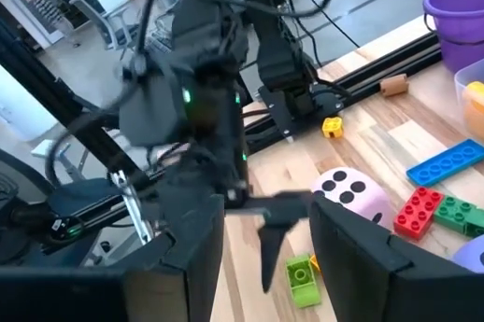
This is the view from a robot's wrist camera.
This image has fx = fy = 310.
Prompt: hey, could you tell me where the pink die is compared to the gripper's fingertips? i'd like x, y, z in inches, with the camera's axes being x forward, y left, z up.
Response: (10.1, -4.5, -0.7)

